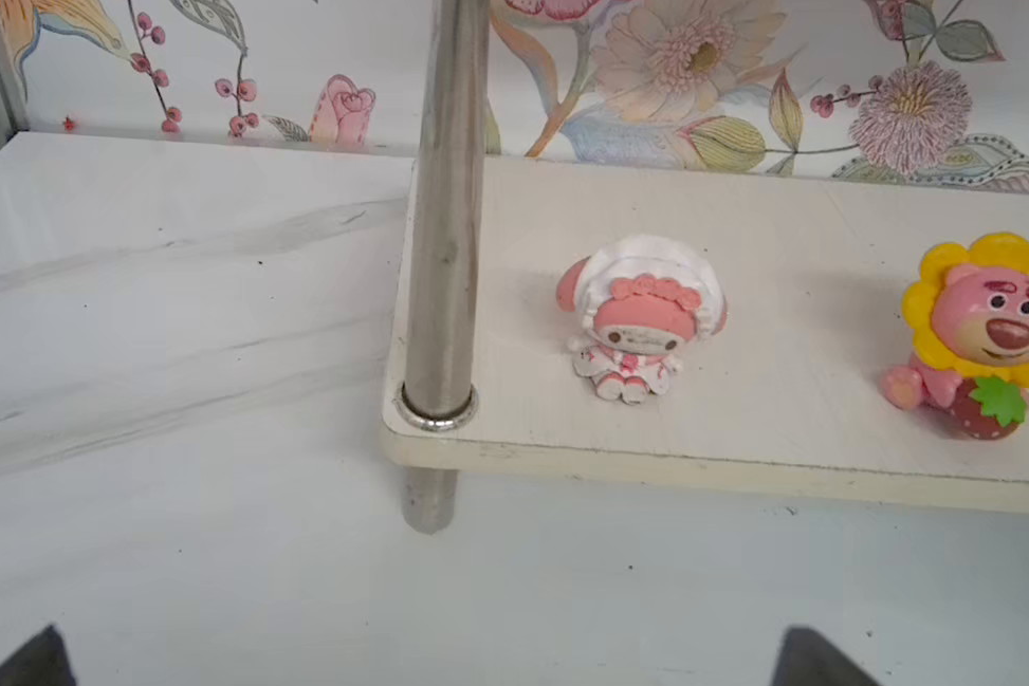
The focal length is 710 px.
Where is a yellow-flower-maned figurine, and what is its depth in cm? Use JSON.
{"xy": [982, 306], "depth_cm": 24.9}
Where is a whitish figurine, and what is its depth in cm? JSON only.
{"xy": [644, 297], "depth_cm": 24.4}
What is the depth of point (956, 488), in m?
0.254
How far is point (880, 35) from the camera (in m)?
0.535
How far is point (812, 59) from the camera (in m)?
0.545
